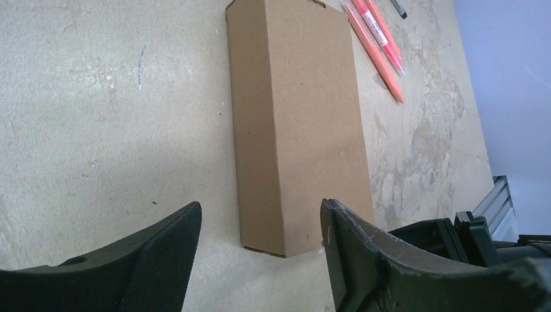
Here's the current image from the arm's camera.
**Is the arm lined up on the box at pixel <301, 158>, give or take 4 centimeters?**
yes

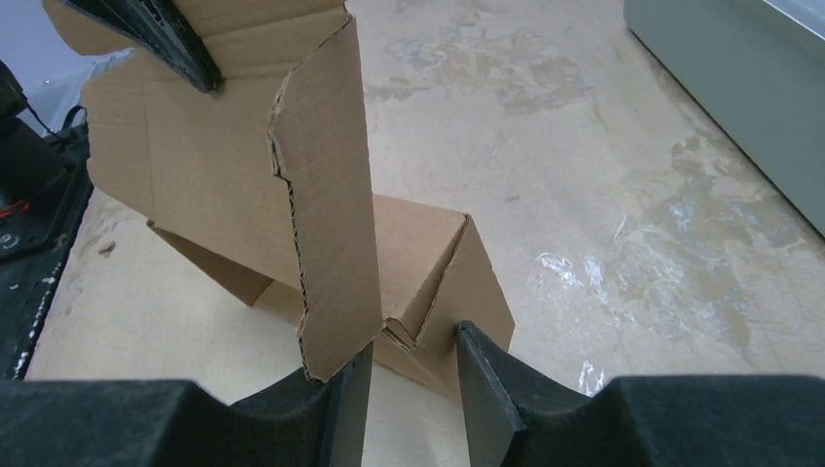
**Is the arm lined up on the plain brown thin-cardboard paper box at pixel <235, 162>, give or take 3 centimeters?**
no

